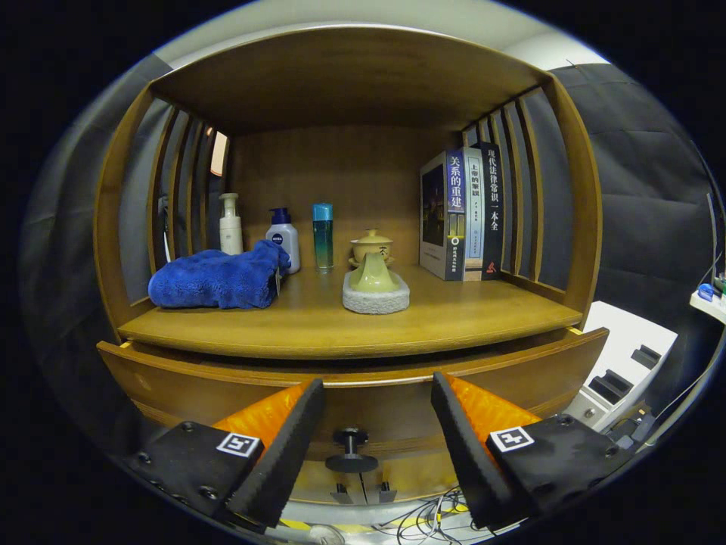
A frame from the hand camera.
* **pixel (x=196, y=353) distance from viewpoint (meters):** 0.19
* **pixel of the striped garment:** not in frame
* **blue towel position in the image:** (x=218, y=278)
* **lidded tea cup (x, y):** (x=371, y=245)
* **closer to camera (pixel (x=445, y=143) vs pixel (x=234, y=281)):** pixel (x=234, y=281)
